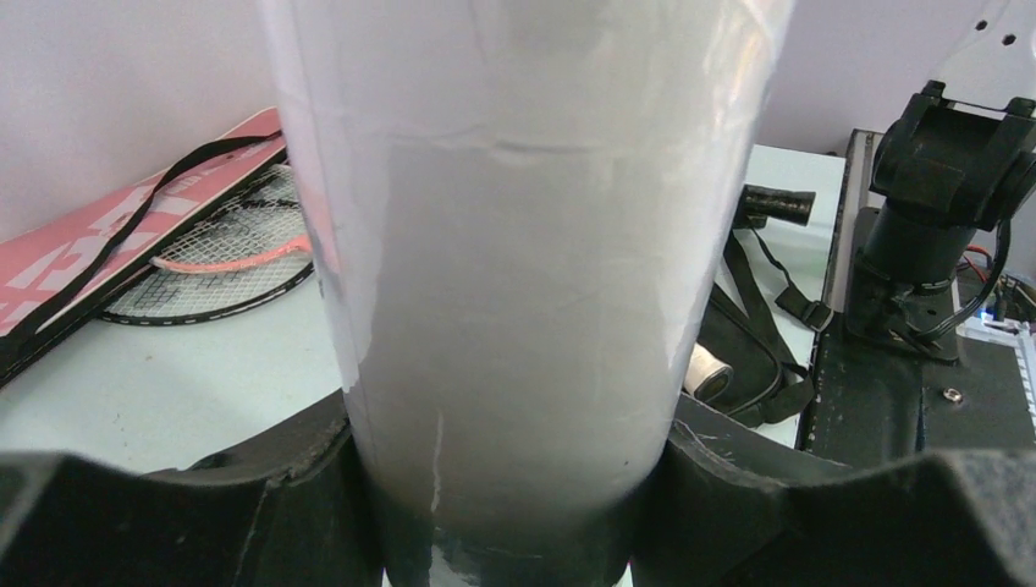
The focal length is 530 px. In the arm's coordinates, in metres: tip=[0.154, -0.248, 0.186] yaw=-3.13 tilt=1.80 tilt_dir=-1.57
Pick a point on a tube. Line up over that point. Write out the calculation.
Tube: pixel (525, 245)
Spot straight below the gripper: below the picture
Offset right in the picture ≈ 0.007 m
Offset up in the picture ≈ -0.061 m (measured parallel to the ground, though from here the point appears above the landing spot)
Picture right, in the arm's axes = (cos(yaw), sin(yaw)) = (cos(-3.13), sin(-3.13)) = (-1.000, -0.012)
Picture up, in the arm's axes = (-sin(yaw), cos(yaw)) = (0.012, -1.000)
Move = offset right * picture right + offset up * picture up = 0.007 * (-1.000, -0.012) + (-0.061) * (0.012, -1.000) = (-0.008, 0.061) m
Target = tip + move = (0.154, -0.248) + (-0.008, 0.061) = (0.146, -0.187) m
Distance to move = sqrt((-0.008)^2 + 0.061^2) = 0.062 m
Lined up already (within 0.02 m)? 0.062 >= 0.02, so no
